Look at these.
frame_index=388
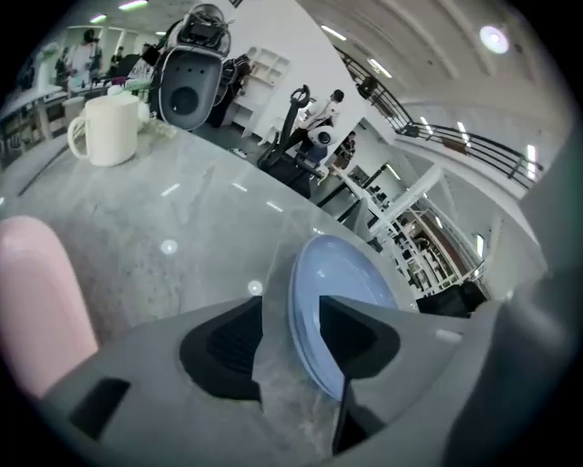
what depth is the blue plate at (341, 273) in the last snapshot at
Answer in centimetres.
19.7 cm

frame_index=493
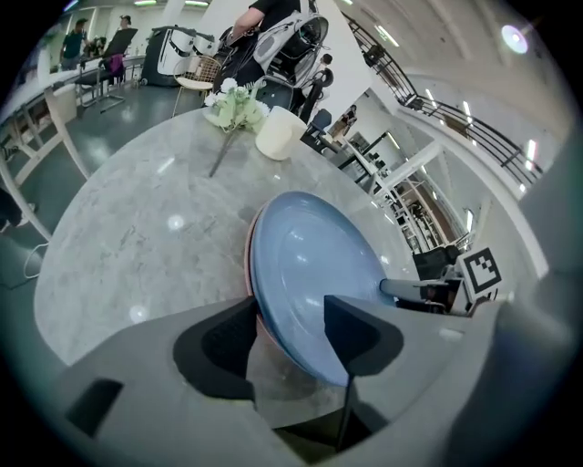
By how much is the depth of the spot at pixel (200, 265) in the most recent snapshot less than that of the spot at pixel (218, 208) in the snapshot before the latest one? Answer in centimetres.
6.2 cm

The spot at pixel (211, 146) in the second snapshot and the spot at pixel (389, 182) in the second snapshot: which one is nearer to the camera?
The spot at pixel (211, 146) in the second snapshot

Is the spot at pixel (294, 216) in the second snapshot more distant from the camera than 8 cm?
Yep

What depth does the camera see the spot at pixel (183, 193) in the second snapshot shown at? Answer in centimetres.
14.3 cm

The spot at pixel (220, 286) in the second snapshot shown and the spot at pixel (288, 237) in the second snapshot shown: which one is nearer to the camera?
The spot at pixel (220, 286) in the second snapshot shown

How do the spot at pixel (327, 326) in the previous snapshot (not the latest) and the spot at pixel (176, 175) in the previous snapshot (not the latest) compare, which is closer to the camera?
The spot at pixel (327, 326) in the previous snapshot (not the latest)

